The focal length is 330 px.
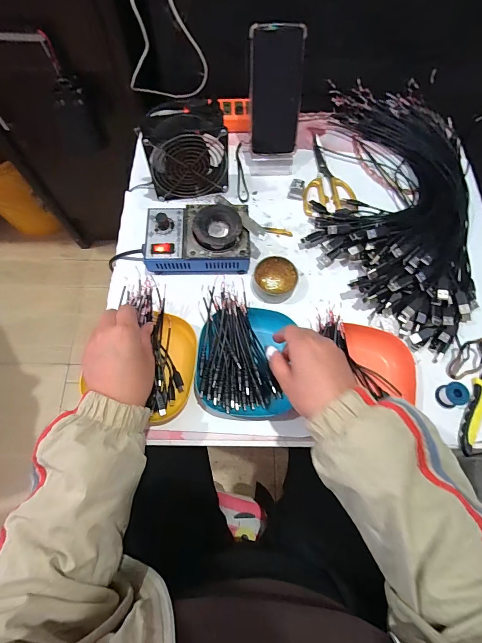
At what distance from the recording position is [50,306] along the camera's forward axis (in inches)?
39.66

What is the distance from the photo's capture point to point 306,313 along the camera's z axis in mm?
478

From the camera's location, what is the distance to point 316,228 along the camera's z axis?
51.1cm

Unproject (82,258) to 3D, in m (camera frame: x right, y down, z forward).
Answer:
(-0.508, -0.204, 1.062)

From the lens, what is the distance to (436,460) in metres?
0.302

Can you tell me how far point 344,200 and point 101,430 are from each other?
1.585 feet

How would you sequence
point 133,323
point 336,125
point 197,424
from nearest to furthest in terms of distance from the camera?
point 133,323 < point 197,424 < point 336,125

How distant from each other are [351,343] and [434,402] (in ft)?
0.432

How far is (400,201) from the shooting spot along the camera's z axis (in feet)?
1.777

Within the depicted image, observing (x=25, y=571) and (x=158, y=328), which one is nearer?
(x=25, y=571)

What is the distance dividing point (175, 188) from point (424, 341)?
0.436 metres

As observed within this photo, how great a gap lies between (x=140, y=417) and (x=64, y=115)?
0.614 meters

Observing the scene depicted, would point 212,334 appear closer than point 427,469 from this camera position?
No

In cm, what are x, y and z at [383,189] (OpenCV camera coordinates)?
(24.0, -22.3, 55.8)

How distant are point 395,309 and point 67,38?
0.638 m

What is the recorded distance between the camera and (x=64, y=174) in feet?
2.636

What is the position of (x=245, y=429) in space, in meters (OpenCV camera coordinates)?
(0.006, 0.137, 0.418)

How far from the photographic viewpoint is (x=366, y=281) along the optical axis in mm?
470

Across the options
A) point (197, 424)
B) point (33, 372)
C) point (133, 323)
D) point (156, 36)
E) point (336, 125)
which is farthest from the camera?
point (33, 372)

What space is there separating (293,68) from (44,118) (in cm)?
49.4

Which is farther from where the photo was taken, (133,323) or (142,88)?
(142,88)

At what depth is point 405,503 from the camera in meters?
0.255

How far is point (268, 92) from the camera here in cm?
50.8
